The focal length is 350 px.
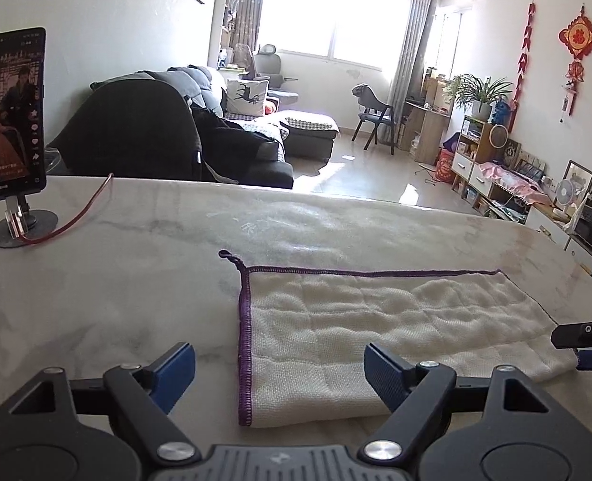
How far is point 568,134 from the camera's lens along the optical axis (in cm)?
204.1

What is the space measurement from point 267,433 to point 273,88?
4.66 metres

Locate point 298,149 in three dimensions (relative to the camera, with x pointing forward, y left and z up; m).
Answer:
(3.156, -0.030, 0.838)

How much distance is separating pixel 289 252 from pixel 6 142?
288 millimetres

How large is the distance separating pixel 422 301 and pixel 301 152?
9.909 ft

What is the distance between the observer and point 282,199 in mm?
432

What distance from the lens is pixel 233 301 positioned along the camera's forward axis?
250 mm

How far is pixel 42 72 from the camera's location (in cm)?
23.6

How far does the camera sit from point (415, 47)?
4166 millimetres

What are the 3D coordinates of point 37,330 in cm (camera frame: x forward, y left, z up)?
(18.3, 17.3, -5.7)

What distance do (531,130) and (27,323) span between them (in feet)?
11.15

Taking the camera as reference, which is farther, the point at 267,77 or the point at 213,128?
the point at 267,77

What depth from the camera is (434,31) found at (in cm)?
406.3

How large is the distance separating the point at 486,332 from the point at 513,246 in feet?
0.80

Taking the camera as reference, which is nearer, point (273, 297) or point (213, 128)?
point (273, 297)

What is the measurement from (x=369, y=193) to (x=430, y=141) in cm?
184.9

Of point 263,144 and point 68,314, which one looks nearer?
point 68,314

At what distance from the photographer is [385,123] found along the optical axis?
4.19 metres

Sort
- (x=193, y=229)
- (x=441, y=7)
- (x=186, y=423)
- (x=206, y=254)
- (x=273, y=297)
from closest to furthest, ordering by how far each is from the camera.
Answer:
(x=186, y=423) < (x=273, y=297) < (x=206, y=254) < (x=193, y=229) < (x=441, y=7)

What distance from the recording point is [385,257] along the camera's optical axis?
0.34m

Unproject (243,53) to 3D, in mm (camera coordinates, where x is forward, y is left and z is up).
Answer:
(4104, 654, 2455)

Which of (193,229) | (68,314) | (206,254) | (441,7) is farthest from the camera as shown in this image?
(441,7)

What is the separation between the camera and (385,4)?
3.95 meters
